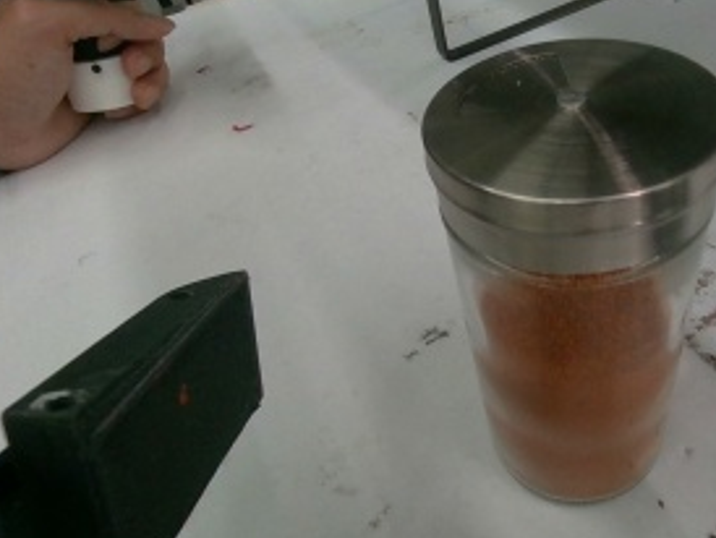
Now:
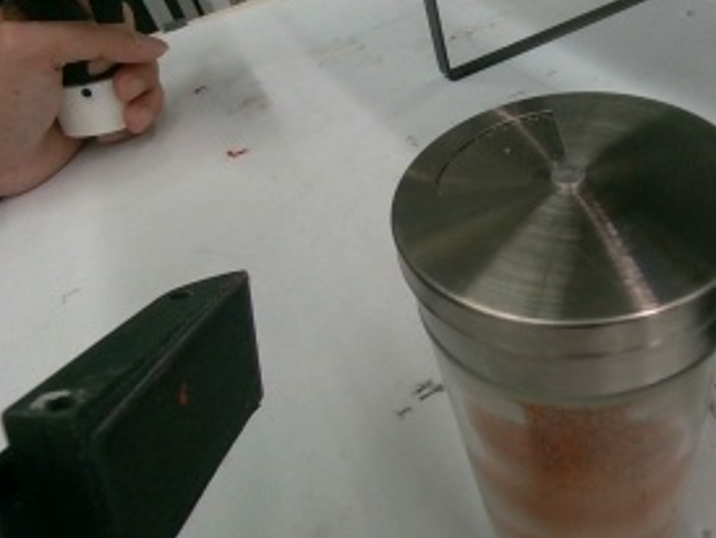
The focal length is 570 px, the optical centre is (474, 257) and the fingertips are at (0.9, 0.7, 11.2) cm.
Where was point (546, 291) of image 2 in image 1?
[554, 179]
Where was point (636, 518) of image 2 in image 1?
[628, 414]
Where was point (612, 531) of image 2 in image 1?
[608, 427]
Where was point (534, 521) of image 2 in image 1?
[538, 419]
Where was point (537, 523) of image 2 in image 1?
[540, 422]
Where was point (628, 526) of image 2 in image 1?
[621, 422]
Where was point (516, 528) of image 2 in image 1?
[520, 432]
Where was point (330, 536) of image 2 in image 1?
[347, 461]
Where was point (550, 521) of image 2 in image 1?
[552, 416]
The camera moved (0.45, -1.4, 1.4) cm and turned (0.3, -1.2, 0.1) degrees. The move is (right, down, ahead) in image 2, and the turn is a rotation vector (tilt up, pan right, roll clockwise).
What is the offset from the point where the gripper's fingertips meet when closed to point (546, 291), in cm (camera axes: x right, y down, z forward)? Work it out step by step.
In image 1: (554, 179)
Lens distortion: small
With the camera's turn undone = (554, 179) rotated by (-0.3, 1.2, -0.1) degrees = (566, 182)
Parallax in y = 182 − 291 = -109 px
Pixels from centre = 182 − 257 = -75 px
Depth = (focal length × move down − pixels from centre × move ahead) / parallax = (570 × (-1.4) − (-75) × 1.4) / (-109) = (-798 − (-105)) / (-109) = -693 / (-109) = 6.4 cm
Right of the camera = (x − centre x) × depth / focal length = (546 − 474) × 6.4 / 570 = 0.8 cm
Down from the camera = (y − centre y) × depth / focal length = (291 − 257) × 6.4 / 570 = 0.4 cm
From the fingertips = (right, down, depth) − fingertips = (0.8, 0.4, 6.4) − (0.9, 0.7, 11.2) = (-0.1, -0.3, -4.8) cm
Between the fingers? maybe
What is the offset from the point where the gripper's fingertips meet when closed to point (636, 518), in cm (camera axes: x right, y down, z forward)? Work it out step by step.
In image 1: (628, 414)
Lens distortion: small
With the camera's turn undone = (628, 414) rotated by (-0.3, 1.2, -0.1) degrees = (641, 418)
Parallax in y = 418 − 518 = -100 px
Pixels from centre = 418 − 257 = 161 px
Depth = (focal length × move down − pixels from centre × move ahead) / parallax = (570 × (-1.4) − 161 × 1.4) / (-100) = (-798 − 225.4) / (-100) = -1023.4 / (-100) = 10.2 cm
Right of the camera = (x − centre x) × depth / focal length = (636 − 474) × 10.2 / 570 = 2.9 cm
Down from the camera = (y − centre y) × depth / focal length = (518 − 257) × 10.2 / 570 = 4.7 cm
From the fingertips = (right, down, depth) − fingertips = (2.9, 4.7, 10.2) − (0.9, 0.7, 11.2) = (2.0, 4.0, -1.0) cm
Between the fingers? no
